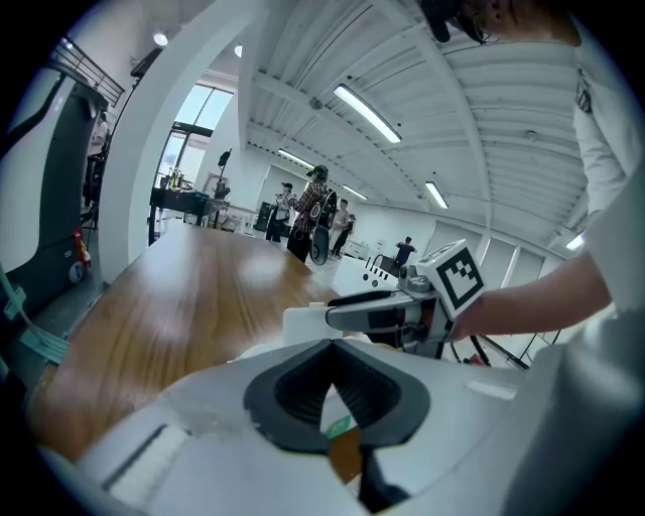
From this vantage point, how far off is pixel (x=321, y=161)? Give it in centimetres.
396 centimetres
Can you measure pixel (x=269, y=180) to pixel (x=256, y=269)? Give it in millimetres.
5448 millimetres
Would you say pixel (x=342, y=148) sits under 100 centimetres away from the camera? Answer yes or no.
no
